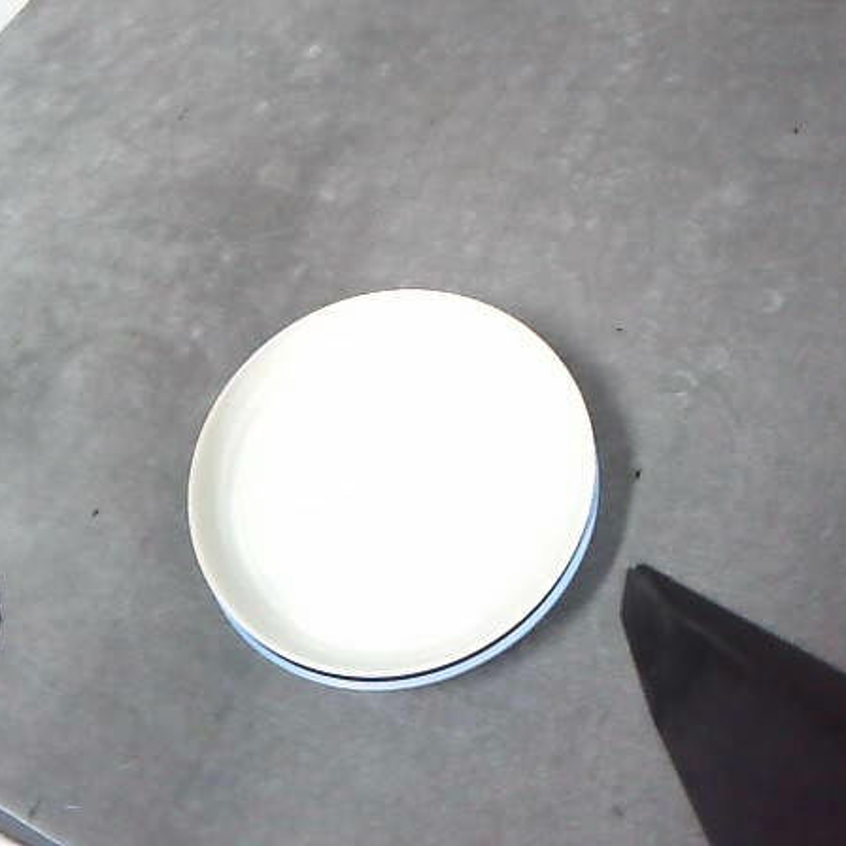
(1) Let's figure out how wide the white plate is.
Solution: About 8.0 inches.
(2) So how far away from us is the white plate in this picture?
Solution: It's 17.3 inches away.
(3) Could you estimate how far the blue plate crescent is from the camera?
Solution: Roughly 14.4 inches.
